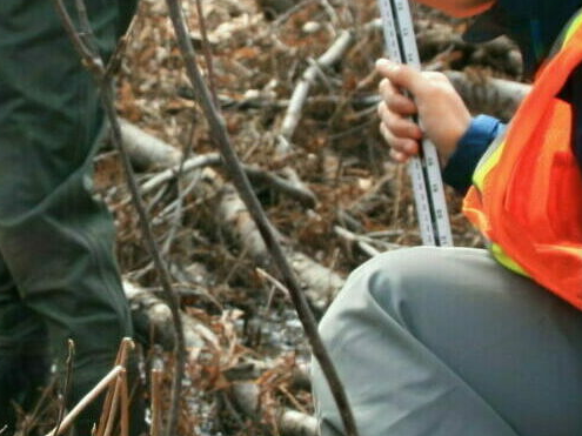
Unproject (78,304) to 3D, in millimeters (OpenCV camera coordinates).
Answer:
(-424, 175, 3168)

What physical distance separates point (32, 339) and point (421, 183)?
4.08 feet

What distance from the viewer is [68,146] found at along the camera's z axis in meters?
3.15

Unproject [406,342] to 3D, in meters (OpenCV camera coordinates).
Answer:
(0.14, 0.15, 1.96)

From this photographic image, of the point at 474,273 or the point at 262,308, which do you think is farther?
the point at 262,308

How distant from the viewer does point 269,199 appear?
5454 millimetres

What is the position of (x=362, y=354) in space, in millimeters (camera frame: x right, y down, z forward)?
(87, 167, 1982)

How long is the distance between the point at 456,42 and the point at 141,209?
546cm

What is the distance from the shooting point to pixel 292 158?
5.56 metres

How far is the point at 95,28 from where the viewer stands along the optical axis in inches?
124

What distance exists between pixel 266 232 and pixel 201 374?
266 cm

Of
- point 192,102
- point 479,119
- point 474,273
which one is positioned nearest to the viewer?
point 474,273

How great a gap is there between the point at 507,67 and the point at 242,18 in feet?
5.29

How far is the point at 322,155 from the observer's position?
6.00m

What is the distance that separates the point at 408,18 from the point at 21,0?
2.89 feet

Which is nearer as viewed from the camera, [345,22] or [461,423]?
[461,423]

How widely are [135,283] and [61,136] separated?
4.53ft

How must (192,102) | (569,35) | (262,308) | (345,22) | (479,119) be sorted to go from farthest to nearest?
(345,22) → (192,102) → (262,308) → (479,119) → (569,35)

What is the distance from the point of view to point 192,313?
4309mm

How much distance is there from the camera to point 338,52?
21.3ft

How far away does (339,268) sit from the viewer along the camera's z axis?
4.89m

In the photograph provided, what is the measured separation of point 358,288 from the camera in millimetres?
2057
